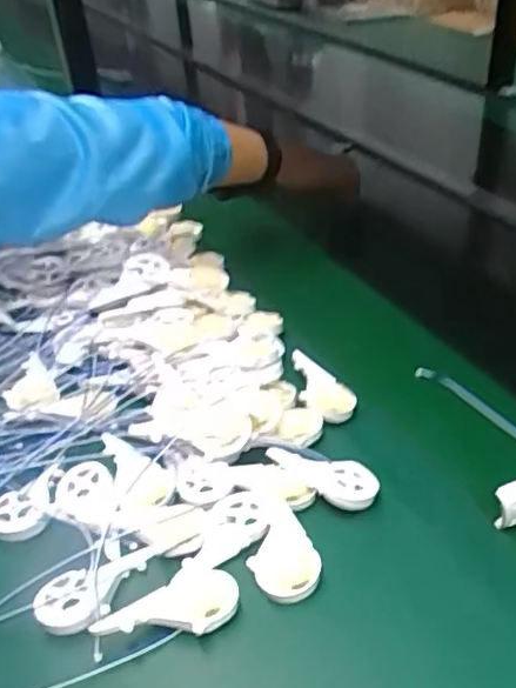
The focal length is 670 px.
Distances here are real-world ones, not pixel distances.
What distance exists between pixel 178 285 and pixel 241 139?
22.2cm

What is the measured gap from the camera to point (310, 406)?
1.996 feet

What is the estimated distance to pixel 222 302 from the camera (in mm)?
765

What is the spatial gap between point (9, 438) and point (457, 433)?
1.305ft

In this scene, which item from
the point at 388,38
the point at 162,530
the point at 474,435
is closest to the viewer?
the point at 162,530

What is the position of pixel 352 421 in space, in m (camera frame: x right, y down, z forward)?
(0.086, 0.071, 0.606)

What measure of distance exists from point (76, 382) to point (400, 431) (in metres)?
0.31

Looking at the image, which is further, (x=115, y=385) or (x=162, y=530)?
(x=115, y=385)

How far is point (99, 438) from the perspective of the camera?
1.919 feet

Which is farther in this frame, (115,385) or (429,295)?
(429,295)

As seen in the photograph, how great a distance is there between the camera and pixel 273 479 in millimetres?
531

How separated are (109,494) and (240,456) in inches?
4.24

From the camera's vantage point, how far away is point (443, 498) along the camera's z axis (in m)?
0.51

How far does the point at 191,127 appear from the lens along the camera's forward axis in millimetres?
792

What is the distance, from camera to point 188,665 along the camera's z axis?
419 mm

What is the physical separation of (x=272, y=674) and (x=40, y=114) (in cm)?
58.9

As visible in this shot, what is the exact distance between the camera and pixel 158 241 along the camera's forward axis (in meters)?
0.90

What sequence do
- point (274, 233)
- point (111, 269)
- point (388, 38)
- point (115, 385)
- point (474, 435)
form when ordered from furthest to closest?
1. point (388, 38)
2. point (274, 233)
3. point (111, 269)
4. point (115, 385)
5. point (474, 435)

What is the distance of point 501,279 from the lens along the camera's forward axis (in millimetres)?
1292

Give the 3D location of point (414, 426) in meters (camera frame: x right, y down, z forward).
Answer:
(0.144, 0.076, 0.604)

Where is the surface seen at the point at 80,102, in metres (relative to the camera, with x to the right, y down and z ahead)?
(-0.178, -0.240, 0.763)

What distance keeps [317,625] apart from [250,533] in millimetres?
88

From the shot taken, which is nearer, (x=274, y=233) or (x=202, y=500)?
(x=202, y=500)
